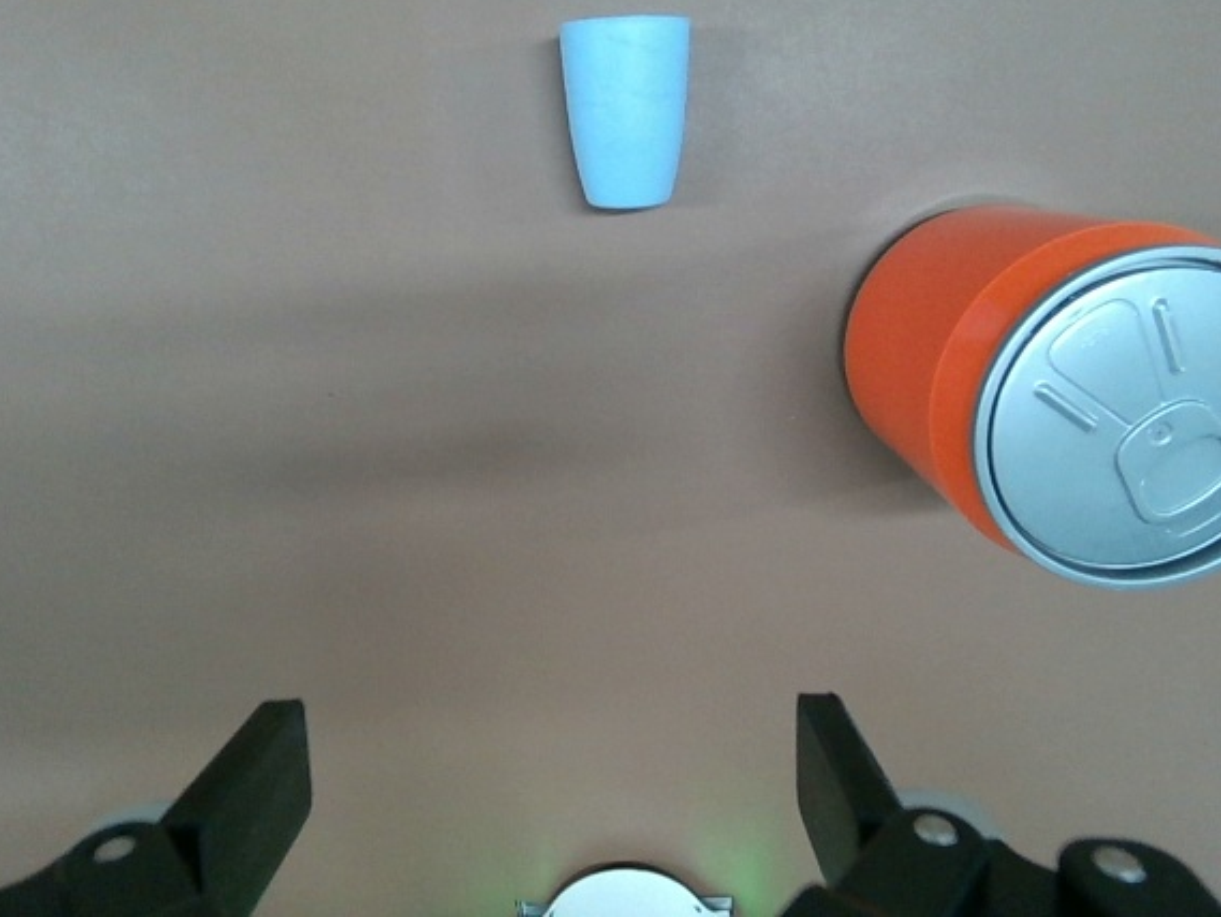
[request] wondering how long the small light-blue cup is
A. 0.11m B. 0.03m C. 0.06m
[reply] A.
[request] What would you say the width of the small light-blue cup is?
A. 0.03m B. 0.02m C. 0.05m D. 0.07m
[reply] D.
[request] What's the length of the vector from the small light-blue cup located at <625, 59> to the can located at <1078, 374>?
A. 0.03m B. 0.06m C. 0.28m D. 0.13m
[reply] C.
